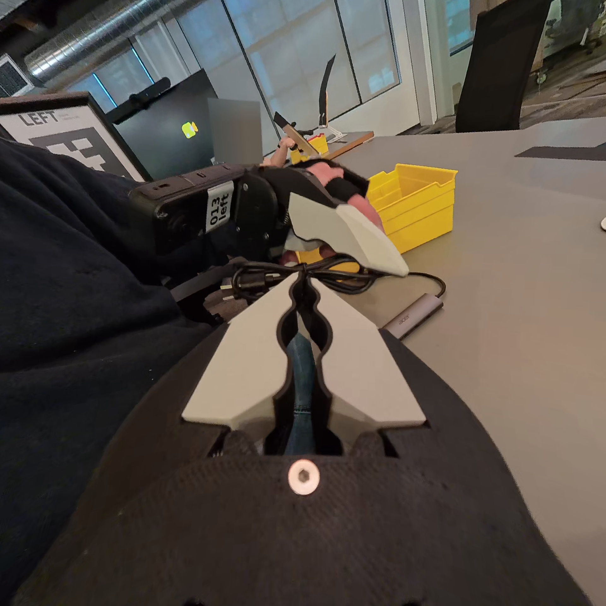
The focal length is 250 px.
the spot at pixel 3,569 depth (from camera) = 0.16 m.
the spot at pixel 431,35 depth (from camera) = 3.88 m.
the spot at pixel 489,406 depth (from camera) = 0.23 m.
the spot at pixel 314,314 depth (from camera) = 0.10 m.
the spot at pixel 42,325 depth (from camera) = 0.22 m.
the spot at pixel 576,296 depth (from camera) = 0.27 m.
